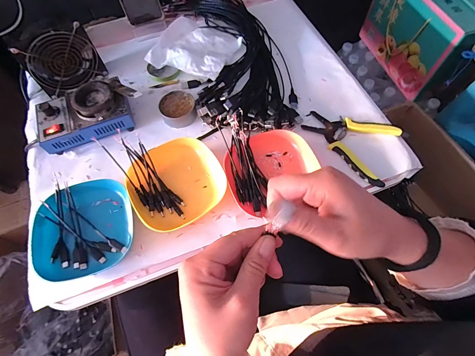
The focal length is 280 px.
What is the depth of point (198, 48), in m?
0.557
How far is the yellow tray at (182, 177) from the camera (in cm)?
44.3
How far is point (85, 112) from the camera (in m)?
0.466
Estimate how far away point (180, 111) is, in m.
0.497
